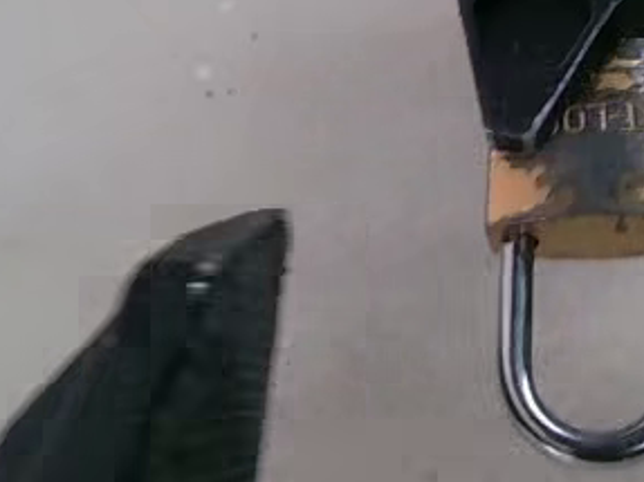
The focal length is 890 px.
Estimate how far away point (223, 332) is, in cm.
8.0
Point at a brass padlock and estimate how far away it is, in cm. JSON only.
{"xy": [613, 189], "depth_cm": 9.3}
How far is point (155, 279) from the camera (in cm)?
7.8
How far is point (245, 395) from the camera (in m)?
0.087
